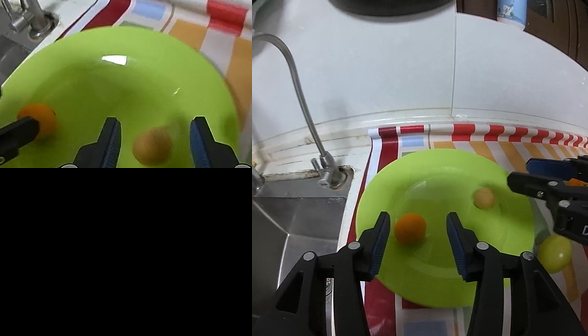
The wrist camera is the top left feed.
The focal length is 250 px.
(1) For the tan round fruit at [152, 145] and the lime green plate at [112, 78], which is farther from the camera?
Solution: the lime green plate
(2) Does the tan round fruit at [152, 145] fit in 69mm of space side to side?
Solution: yes
